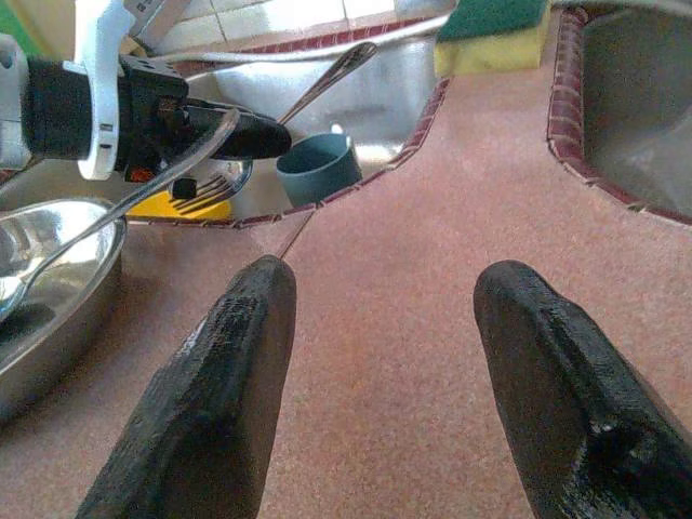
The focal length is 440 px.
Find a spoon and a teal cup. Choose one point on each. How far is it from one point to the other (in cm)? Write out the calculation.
Spoon: pixel (15, 287), depth ~ 22.3 cm
Teal cup: pixel (314, 156), depth ~ 45.7 cm
Difference across the image ~ 18.2 cm
Depth difference = 45.7 - 22.3 = 23.4 cm
Distance = sqrt(difference across the image**2 + depth difference**2) = sqrt(18.2**2 + 23.4**2) = 29.6 cm
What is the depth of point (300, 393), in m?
0.138
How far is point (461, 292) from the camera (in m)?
0.150
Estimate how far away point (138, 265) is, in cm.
21.8
